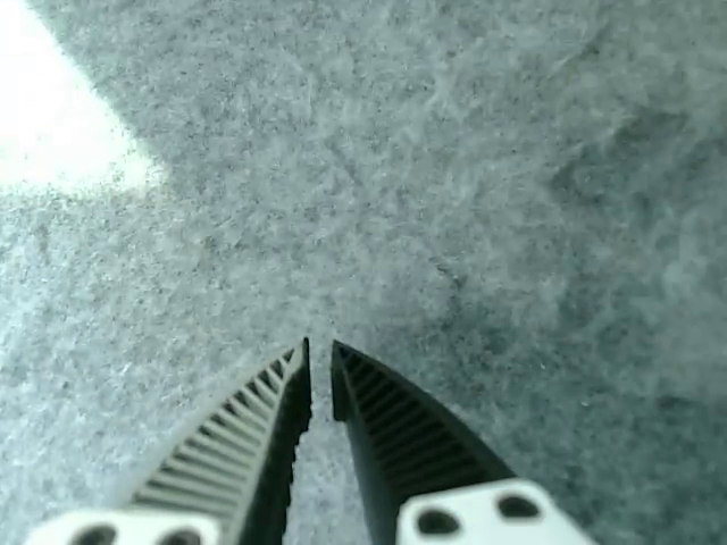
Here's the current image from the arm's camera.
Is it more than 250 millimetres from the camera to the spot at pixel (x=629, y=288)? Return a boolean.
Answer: False
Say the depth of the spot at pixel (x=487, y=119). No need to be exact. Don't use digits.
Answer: One hundred fifty-four millimetres.
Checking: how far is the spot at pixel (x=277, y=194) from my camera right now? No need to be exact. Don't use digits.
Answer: One hundred sixty-four millimetres.
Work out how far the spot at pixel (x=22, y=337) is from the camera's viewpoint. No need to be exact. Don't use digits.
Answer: One hundred seventy-two millimetres.
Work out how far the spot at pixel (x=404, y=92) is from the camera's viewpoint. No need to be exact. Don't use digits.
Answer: One hundred sixty-two millimetres.
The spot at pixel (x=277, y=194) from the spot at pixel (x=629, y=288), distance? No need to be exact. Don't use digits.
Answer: One hundred five millimetres.
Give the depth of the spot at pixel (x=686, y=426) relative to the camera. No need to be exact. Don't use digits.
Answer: One hundred twenty-six millimetres.
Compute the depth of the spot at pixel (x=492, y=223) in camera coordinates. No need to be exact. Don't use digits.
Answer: One hundred forty-seven millimetres.
